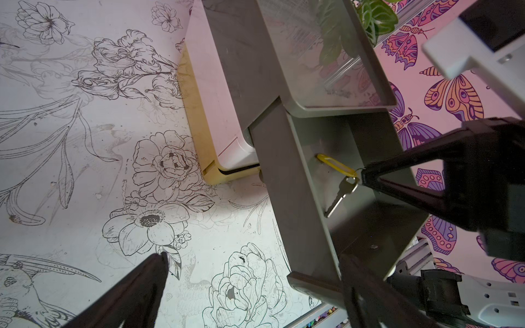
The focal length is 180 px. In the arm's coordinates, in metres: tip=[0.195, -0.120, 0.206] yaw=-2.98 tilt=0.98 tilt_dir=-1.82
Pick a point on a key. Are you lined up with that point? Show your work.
Key: pixel (347, 187)
Going straight down, the gripper lands at: (180, 251)
Offset right in the image ~ 0.126 m
Offset up in the image ~ 0.060 m
Image right, in the arm's axes = (cos(yaw), sin(yaw)) = (cos(-2.98), sin(-2.98)) = (-0.987, -0.161)
Image up, in the arm's axes = (-sin(yaw), cos(yaw)) = (0.161, -0.987)
Move = offset right * image right + offset up * image up = 0.126 * (-0.987, -0.161) + 0.060 * (0.161, -0.987) = (-0.115, -0.080) m
Goal = tip + move = (0.195, -0.120) + (-0.115, -0.080) = (0.080, -0.200) m
Length of the move = sqrt((-0.115)**2 + (-0.080)**2) = 0.140 m
Lined up (within 0.02 m)? 0.140 >= 0.02, so no
